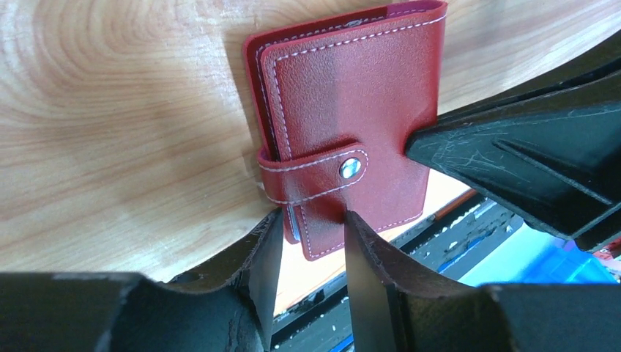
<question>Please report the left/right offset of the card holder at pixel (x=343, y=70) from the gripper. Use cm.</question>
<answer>1.1cm right</answer>
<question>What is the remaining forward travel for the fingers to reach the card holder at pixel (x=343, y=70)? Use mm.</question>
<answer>Approximately 21mm</answer>
